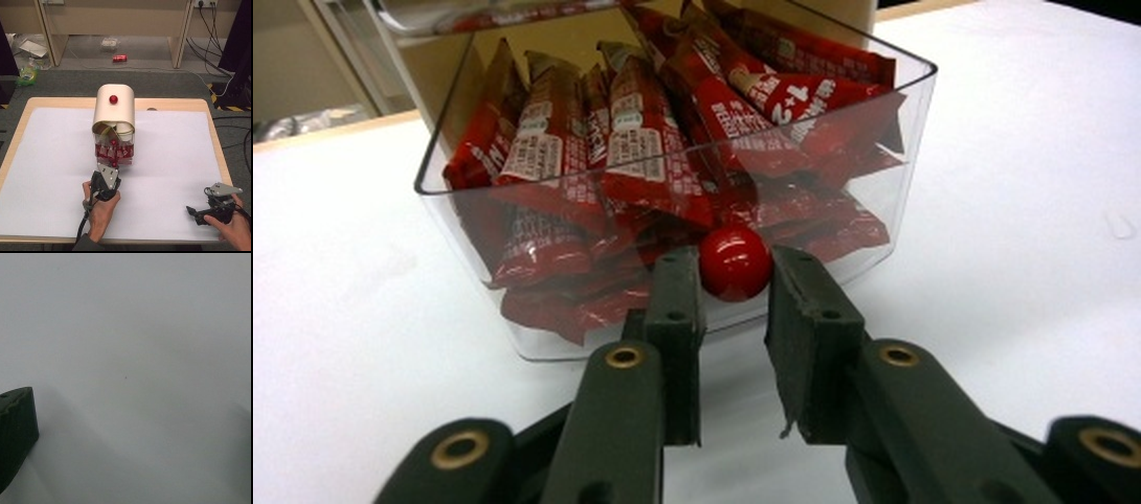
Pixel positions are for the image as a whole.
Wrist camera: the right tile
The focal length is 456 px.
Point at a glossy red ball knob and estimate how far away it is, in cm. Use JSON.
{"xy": [733, 260], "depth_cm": 9.3}
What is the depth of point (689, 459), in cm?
12.7
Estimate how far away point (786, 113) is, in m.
0.131
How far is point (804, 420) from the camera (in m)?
0.078
